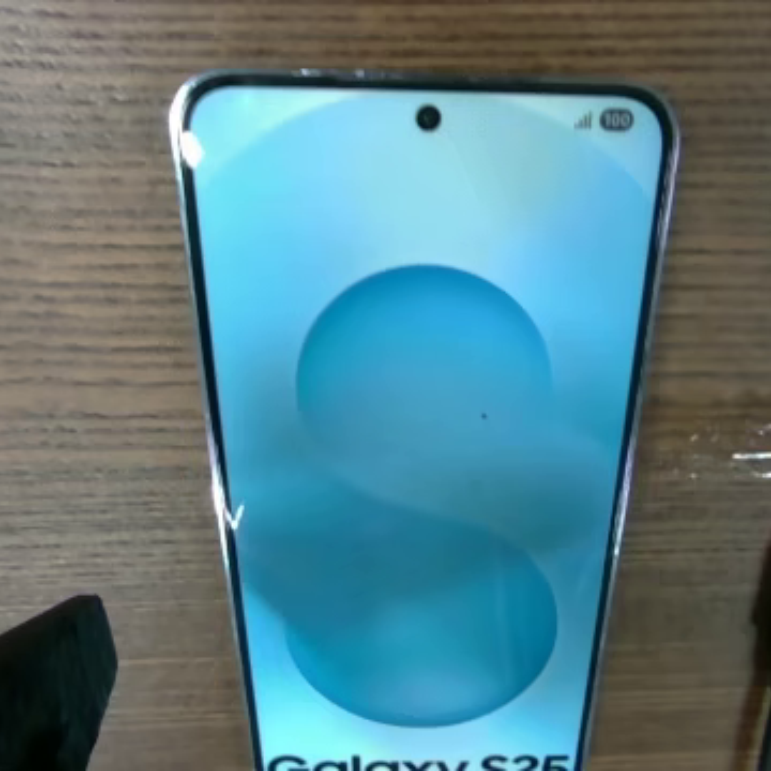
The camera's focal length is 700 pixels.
Are the gripper fingertips closer than 10 cm to the phone at (427, 213)?
Yes.
